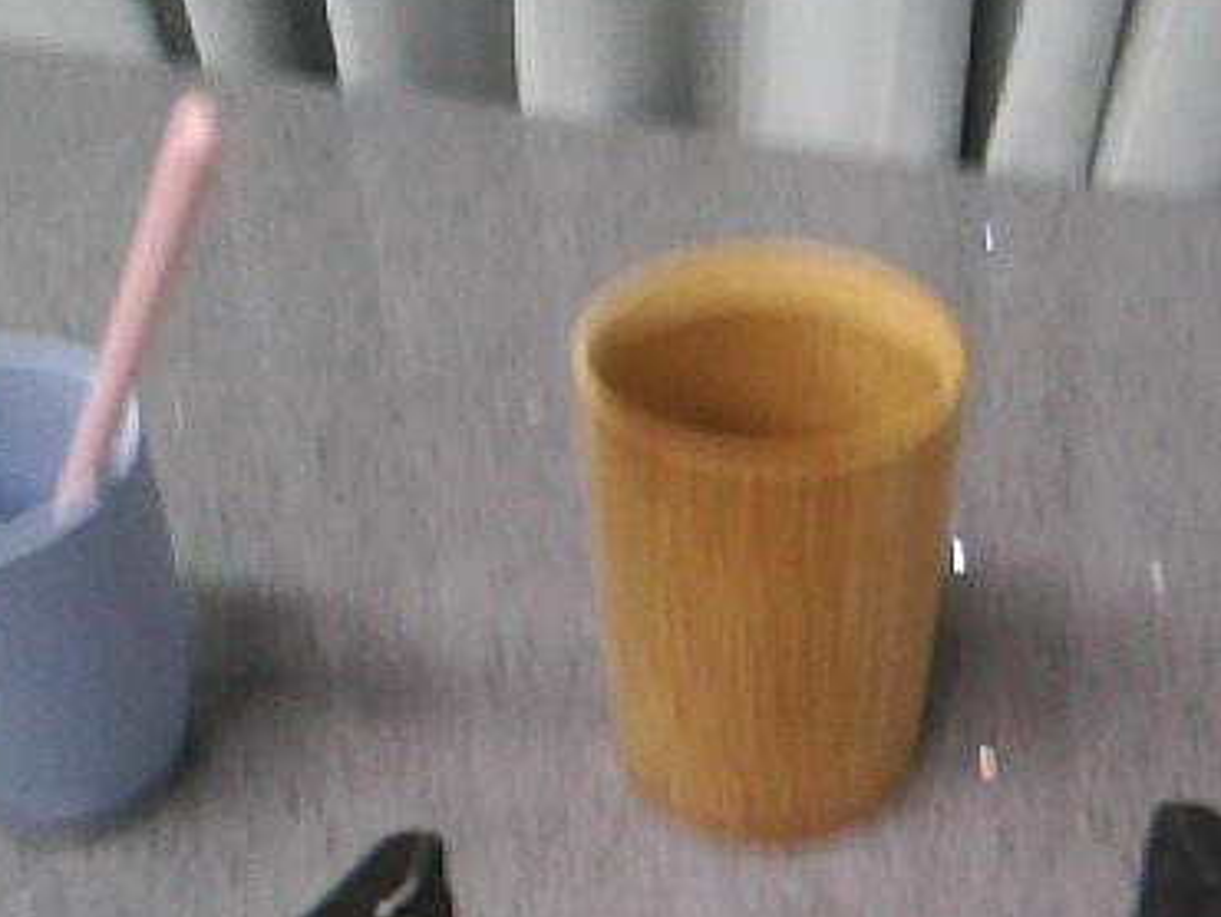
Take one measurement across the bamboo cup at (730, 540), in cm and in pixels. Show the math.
True size ≈ 7.4 cm
Opposite edges: (595, 540), (942, 540)
Size in pixels = 942 − 595 = 347 px
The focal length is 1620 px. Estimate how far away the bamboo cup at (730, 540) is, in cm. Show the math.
Depth = focal length × true size ÷ size in pixels = 1620 × 7.4 ÷ 347 = 34.5 cm
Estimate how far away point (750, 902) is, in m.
0.382
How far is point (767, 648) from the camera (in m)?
0.338
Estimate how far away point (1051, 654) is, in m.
0.447
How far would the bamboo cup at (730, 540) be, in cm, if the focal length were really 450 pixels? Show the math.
Depth = focal length × true size ÷ size in pixels = 450 × 7.4 ÷ 347 = 9.6 cm
